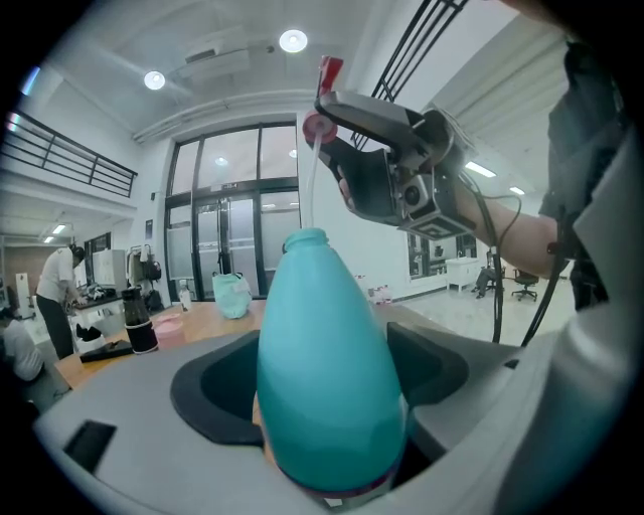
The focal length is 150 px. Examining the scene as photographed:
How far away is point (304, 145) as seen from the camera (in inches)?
79.33

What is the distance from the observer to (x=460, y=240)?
2886mm
